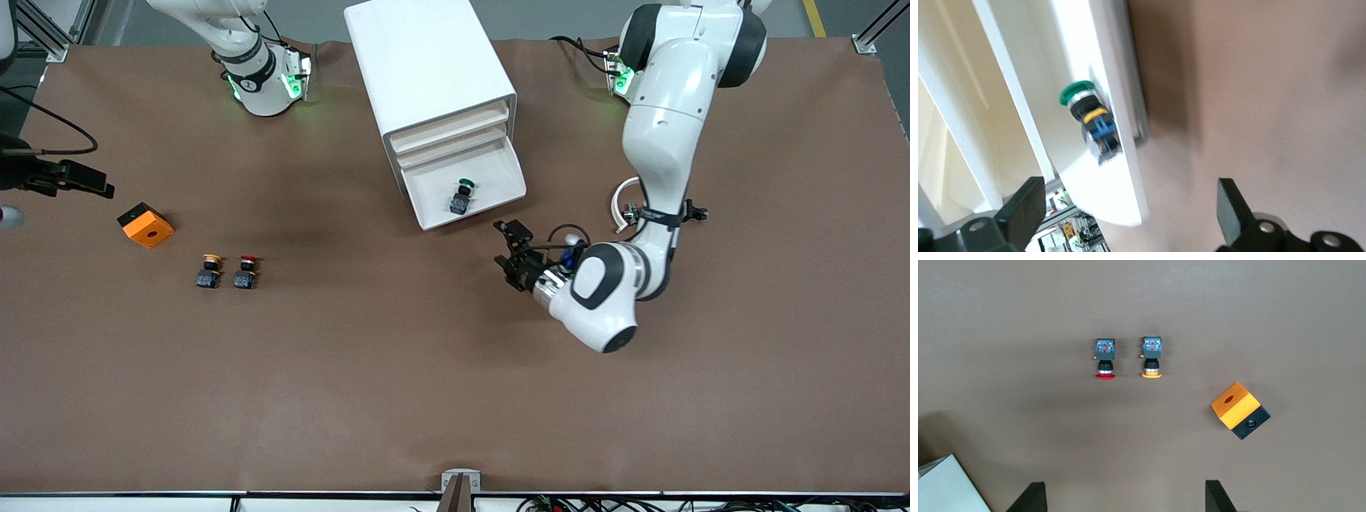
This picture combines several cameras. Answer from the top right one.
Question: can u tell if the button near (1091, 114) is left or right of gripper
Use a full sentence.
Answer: To line up with the button near (1091, 114), the gripper must shift left.

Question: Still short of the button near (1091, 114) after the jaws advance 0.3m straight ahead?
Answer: no

